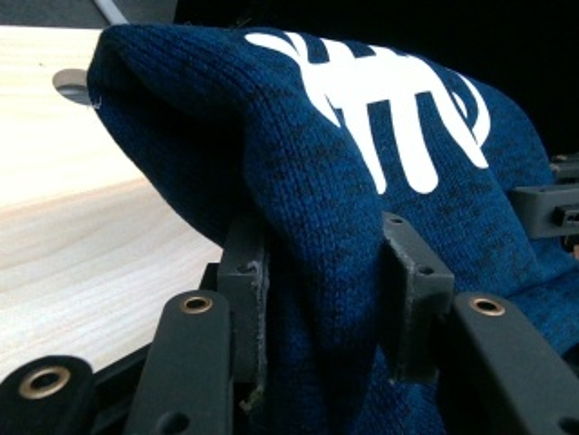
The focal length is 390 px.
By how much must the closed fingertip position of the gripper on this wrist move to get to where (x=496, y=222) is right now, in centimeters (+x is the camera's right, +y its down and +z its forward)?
(7.3, -0.6, 3.9)

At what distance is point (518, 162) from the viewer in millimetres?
191

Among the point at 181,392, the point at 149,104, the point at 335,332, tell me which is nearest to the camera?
the point at 181,392

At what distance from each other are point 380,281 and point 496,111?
150 mm

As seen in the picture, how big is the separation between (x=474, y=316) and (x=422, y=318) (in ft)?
0.033

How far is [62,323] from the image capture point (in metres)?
0.232

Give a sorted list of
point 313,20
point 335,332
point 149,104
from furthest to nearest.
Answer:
point 313,20
point 149,104
point 335,332

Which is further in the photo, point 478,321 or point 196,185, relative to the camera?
point 196,185

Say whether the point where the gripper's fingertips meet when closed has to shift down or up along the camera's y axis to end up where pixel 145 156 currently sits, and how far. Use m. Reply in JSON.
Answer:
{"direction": "up", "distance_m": 0.025}

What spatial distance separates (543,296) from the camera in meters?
0.173

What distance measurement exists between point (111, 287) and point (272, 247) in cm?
20.6

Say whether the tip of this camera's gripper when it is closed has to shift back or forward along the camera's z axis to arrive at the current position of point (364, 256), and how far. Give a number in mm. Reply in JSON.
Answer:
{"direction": "back", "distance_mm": 28}

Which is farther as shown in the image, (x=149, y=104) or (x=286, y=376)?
(x=149, y=104)

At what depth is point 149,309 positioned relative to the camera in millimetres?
263

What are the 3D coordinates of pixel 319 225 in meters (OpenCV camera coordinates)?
(0.006, 0.002, 0.082)

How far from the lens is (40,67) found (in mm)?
343

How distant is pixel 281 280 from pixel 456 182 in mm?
91

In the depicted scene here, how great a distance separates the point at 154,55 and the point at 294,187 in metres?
0.044

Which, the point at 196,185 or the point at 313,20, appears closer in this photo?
the point at 196,185

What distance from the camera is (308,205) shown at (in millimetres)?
81

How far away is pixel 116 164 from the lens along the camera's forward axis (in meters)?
0.321

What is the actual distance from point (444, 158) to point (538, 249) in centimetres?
8.1

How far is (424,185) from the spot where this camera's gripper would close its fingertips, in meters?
0.050

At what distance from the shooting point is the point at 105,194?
0.981 feet

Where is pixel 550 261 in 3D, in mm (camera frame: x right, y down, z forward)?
(122, 21, 185)

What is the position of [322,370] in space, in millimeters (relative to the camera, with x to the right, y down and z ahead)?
(7, 34, 86)

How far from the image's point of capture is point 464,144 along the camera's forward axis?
0.520 feet
